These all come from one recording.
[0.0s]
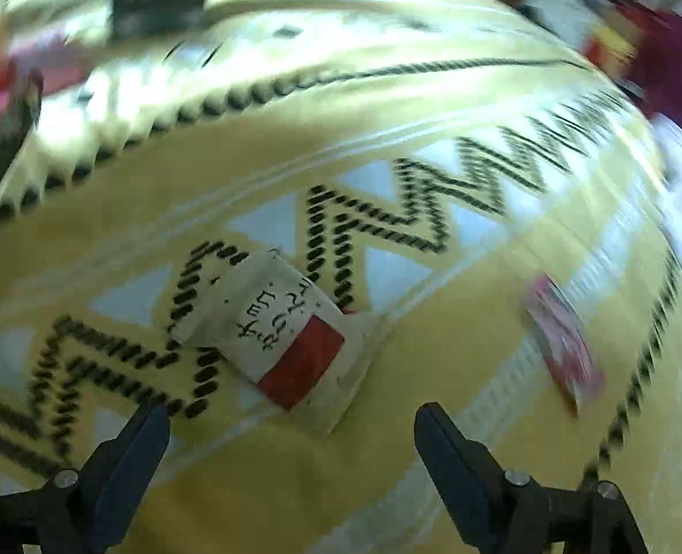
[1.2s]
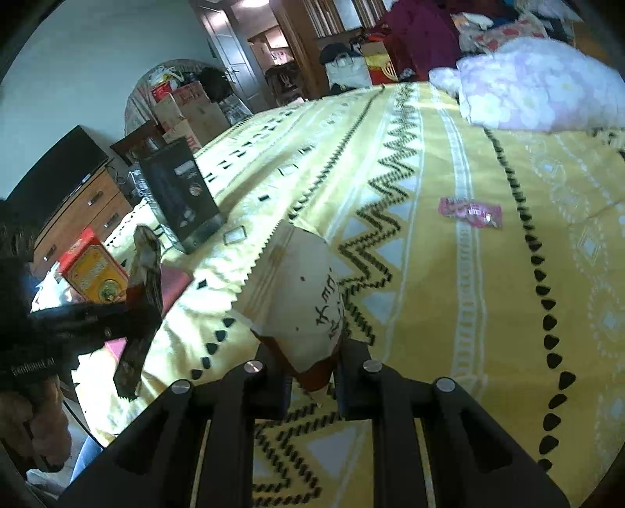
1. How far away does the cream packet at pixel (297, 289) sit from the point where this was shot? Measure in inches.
3.0 inches
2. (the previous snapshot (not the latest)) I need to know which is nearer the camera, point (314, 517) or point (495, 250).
Point (314, 517)
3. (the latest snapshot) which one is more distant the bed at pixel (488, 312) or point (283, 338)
The bed at pixel (488, 312)
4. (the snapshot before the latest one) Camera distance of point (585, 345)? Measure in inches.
7.4 inches
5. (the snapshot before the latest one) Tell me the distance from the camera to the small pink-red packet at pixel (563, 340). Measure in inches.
7.3 inches
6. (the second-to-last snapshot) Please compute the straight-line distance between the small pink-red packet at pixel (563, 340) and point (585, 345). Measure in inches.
1.0 inches
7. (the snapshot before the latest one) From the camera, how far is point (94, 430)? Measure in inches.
4.1 inches
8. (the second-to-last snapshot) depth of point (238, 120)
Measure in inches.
8.2 inches
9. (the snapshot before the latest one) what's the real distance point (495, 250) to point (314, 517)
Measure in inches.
7.0 inches
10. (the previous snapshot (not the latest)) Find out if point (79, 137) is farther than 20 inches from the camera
No
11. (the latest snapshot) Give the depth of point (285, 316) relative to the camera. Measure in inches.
2.8 inches
